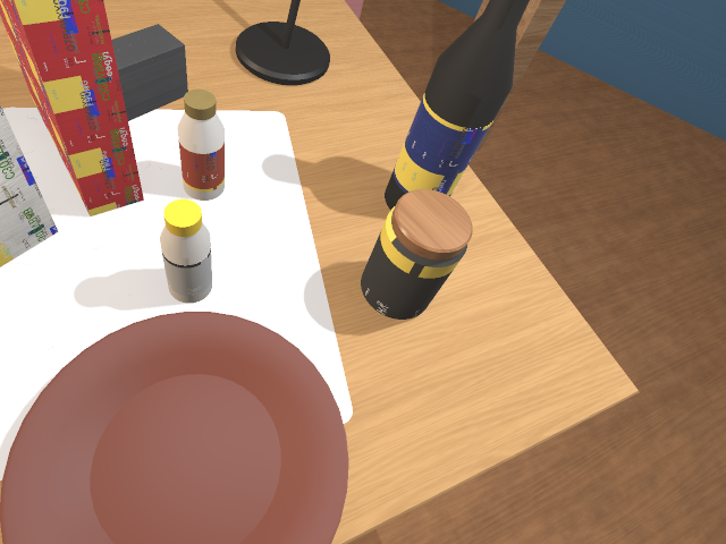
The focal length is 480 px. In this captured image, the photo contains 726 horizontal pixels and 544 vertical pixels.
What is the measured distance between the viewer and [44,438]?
0.363 meters

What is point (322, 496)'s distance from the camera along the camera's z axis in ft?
1.279

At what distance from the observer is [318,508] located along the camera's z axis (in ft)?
1.263

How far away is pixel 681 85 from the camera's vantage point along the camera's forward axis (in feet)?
7.662

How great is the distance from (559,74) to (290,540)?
256.0 cm

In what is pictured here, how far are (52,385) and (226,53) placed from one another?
52.7 cm

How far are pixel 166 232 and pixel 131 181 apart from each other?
13.6cm

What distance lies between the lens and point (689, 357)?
160.5 centimetres

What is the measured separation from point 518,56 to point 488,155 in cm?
43.1

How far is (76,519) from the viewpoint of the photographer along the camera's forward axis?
0.347 metres

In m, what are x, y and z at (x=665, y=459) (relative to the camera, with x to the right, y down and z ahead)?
(0.823, 0.513, 1.381)

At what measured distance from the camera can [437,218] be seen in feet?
1.442

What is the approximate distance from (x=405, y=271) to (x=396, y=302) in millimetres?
51

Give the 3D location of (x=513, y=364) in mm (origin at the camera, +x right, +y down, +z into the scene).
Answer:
(158, 98, 524)

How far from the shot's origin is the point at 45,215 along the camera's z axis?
0.452 m

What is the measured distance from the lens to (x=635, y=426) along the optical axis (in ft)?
4.647

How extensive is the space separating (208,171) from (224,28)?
35.2 cm

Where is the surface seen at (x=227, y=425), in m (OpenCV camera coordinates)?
(-0.118, 0.133, 0.413)
